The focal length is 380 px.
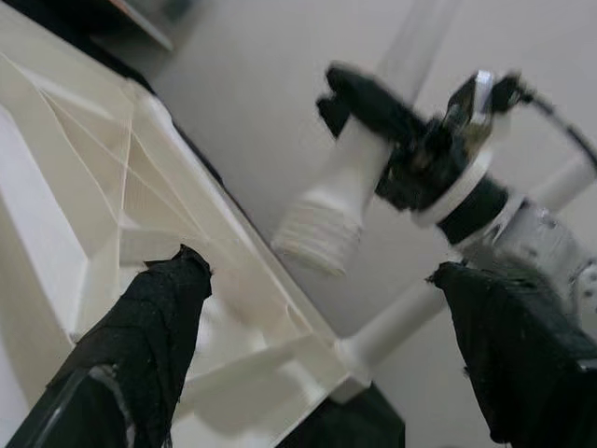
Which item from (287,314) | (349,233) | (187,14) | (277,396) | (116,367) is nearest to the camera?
(116,367)

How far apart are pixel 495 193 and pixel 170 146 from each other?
0.403 metres

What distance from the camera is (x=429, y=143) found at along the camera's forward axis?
225mm

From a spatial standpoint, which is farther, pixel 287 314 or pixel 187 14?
pixel 187 14

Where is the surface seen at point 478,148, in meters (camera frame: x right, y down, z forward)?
(0.106, -0.044, 0.227)

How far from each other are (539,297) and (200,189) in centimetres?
43.3

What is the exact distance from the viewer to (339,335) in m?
0.591

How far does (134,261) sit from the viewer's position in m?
0.265

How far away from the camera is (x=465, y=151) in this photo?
22.8cm

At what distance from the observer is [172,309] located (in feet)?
0.241

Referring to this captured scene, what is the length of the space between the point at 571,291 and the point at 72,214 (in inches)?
12.97

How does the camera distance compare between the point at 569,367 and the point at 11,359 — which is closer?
the point at 569,367

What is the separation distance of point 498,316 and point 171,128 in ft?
1.692

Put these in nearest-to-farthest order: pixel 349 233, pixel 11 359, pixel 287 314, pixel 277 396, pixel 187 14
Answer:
pixel 11 359, pixel 349 233, pixel 277 396, pixel 287 314, pixel 187 14

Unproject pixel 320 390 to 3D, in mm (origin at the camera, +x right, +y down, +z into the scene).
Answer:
(16, 143, 323)

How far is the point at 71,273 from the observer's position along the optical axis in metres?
0.216

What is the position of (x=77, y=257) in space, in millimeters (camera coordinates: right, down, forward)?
(-137, 21, 231)

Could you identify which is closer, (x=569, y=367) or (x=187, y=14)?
(x=569, y=367)

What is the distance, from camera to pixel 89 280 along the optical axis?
22.4 centimetres

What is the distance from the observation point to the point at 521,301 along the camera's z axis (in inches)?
2.88

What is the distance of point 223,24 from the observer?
835 mm

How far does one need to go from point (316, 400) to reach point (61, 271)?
0.211 m
